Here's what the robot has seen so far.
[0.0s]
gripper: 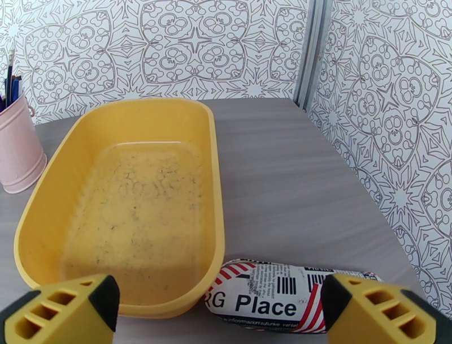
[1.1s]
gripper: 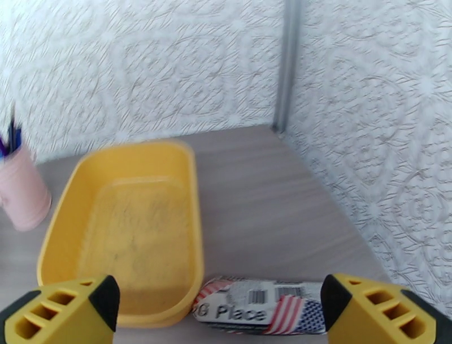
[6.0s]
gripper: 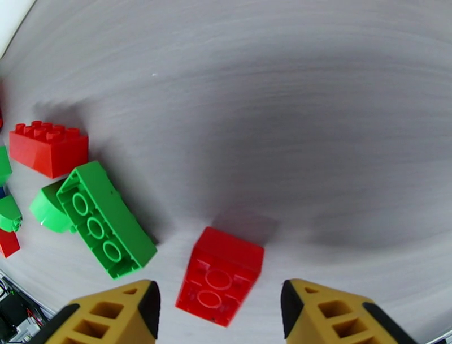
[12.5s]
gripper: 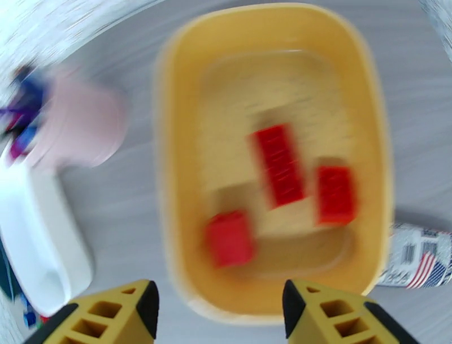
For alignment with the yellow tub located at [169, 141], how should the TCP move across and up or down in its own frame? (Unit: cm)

left: 4.2 centimetres and up: 2.9 centimetres

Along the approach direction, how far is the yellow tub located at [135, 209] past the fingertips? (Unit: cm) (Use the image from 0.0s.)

12.6 centimetres

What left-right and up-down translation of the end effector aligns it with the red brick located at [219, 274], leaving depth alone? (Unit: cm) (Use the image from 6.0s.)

left: 0.5 centimetres and up: 0.4 centimetres

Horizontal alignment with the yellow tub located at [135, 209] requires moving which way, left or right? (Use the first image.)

left

